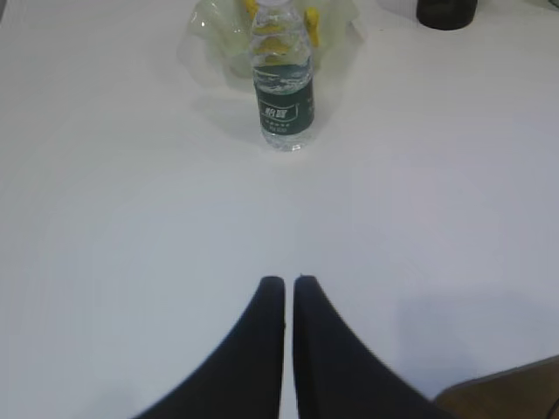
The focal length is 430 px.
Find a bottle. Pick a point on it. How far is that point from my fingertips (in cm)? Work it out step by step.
Where the fingertips would meet: at (288, 308), depth ≈ 12.0 cm
Bottle: at (280, 44), depth ≈ 37.7 cm
Ahead = object depth - fingertip depth = 37.7 - 12.0 = 25.7 cm
Right of the fingertips ≈ -0.2 cm
Down from the fingertips ≈ -16.4 cm
Distance = √(ahead² + right² + down²) = √(25.7² + (-0.2)² + (-16.4)²) = 30.5 cm
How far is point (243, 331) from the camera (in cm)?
8.8
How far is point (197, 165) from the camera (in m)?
0.472
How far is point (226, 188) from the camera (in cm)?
44.8
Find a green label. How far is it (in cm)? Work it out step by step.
Position in the image: (286, 113)
Edge pixels: (260, 112), (313, 105)
Size in the image = √((313 - 260)² + (112 - 105)²) = 53 px
Real size ≈ 5.5 cm
Depth = focal length · real size / size in the image = 430 · 5.5 / 53 = 44.6 cm
